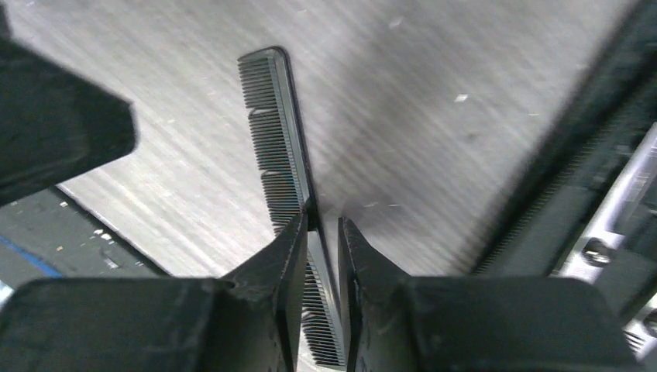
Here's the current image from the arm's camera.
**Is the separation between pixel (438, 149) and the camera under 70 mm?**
Nope.

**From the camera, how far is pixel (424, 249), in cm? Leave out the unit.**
14.8

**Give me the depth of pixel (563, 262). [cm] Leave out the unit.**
12.4

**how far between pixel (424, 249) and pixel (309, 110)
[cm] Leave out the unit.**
7.8

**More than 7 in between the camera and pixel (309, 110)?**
Nope.

